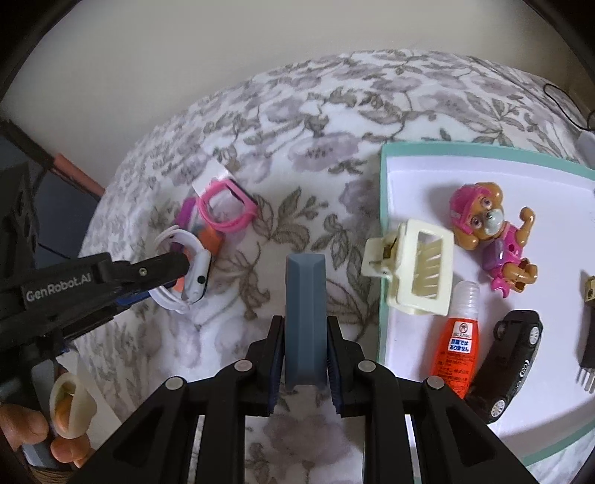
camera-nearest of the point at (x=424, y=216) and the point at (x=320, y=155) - the point at (x=424, y=216)
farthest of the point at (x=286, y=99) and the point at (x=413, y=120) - the point at (x=286, y=99)
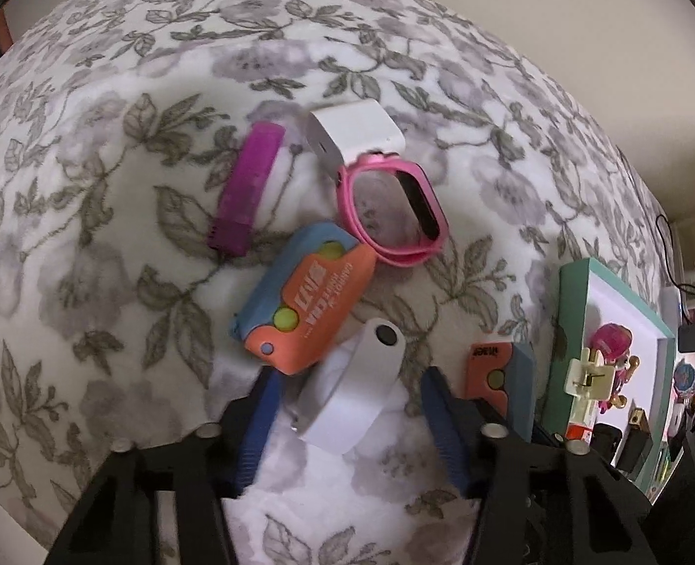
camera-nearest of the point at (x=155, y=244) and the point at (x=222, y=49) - the point at (x=155, y=244)
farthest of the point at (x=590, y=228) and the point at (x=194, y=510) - the point at (x=590, y=228)
